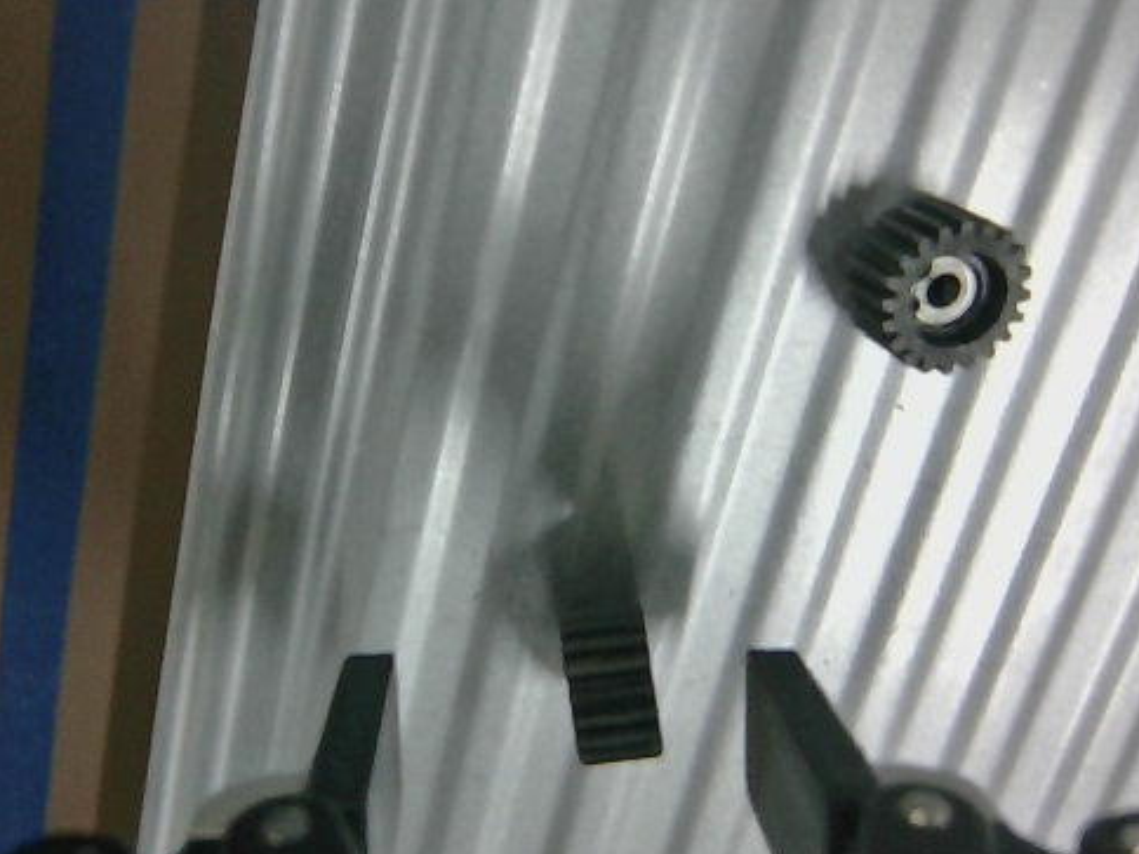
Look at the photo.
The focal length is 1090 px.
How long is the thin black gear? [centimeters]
around 1.8 cm
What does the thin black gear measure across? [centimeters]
around 1.1 cm
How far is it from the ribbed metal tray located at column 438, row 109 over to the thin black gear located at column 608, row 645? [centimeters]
around 7.8 cm
